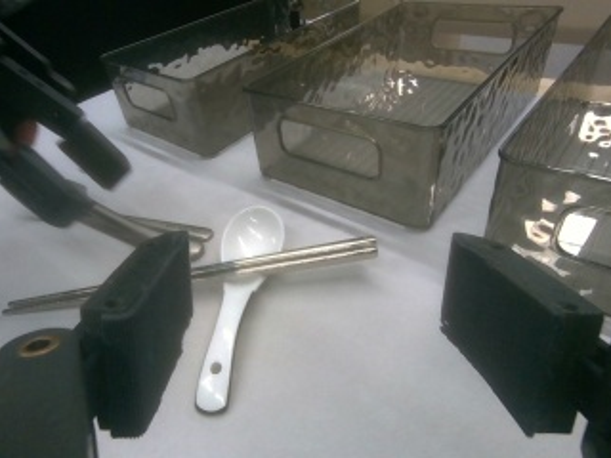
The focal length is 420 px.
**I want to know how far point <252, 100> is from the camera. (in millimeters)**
About 302 mm

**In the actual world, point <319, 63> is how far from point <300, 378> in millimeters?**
About 279 mm

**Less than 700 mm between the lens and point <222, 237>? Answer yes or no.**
Yes

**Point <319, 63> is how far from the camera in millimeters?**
About 374 mm

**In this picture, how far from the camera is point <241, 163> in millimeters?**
About 373 mm

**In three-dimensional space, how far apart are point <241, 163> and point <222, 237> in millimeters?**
About 121 mm

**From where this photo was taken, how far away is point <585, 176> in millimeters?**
About 186 mm

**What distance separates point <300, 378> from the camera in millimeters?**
About 207 mm

